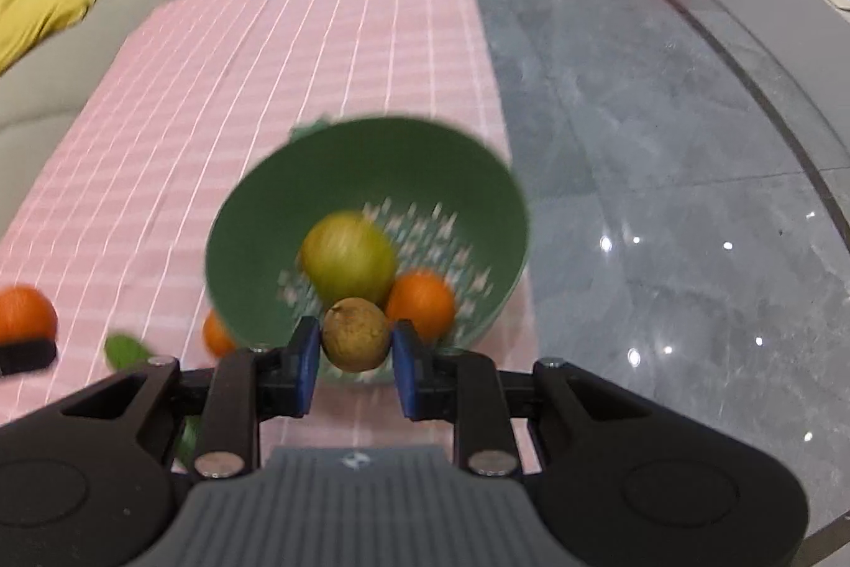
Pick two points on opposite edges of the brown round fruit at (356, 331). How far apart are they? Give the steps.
Real size ~ 2.3 cm
Edges: (356, 298), (356, 373)
Size in the image = 373 - 298 = 75 px
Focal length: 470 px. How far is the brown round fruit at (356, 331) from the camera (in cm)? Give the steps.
Depth = focal length * real size / size in the image = 470 * 2.3 / 75 = 14.4 cm
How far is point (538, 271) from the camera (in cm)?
76.6
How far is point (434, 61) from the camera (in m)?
0.508
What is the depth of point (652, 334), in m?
0.637
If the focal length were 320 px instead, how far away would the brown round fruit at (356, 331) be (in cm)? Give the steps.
Depth = focal length * real size / size in the image = 320 * 2.3 / 75 = 9.8 cm
